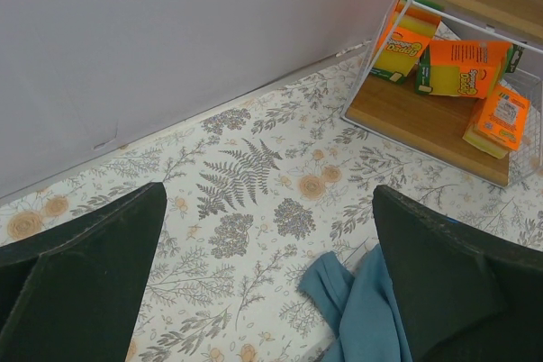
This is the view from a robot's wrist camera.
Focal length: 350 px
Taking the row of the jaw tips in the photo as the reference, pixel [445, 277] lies below it.
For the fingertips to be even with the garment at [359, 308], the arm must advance 4 cm.
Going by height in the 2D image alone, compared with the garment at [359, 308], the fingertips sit higher.
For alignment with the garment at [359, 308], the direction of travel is right.
